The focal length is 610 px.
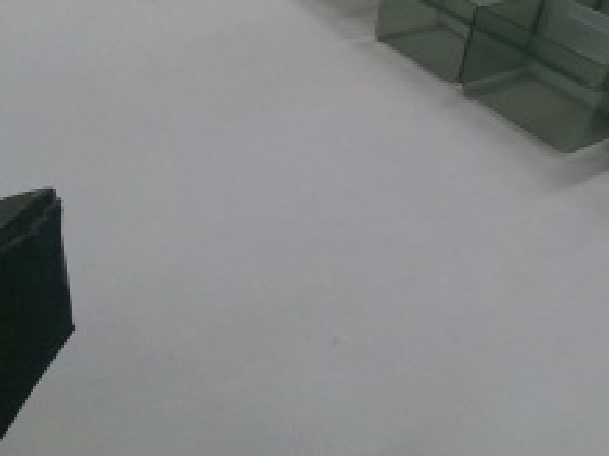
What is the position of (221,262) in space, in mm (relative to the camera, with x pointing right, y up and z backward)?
(-26, -11, -191)

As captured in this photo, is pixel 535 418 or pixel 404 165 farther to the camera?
pixel 404 165

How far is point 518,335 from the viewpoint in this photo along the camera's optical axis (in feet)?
0.587

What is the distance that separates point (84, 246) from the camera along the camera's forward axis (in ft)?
0.628

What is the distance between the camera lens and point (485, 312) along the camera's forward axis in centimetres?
18.4

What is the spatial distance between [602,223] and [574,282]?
36 millimetres

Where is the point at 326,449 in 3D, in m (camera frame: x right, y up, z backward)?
(0.005, -0.053, -0.148)

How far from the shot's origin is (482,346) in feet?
0.572

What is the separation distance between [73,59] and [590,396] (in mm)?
249

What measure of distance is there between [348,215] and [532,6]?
147mm

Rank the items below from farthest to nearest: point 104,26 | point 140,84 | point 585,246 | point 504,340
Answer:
point 104,26 > point 140,84 > point 585,246 > point 504,340

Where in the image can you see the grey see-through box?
[571,34]

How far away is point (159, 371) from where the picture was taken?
161mm

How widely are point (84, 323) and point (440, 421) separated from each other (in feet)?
0.327

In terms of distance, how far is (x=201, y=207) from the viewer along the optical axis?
0.209m

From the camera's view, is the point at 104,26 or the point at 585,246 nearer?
the point at 585,246

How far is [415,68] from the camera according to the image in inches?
11.73

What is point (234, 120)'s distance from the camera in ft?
0.823
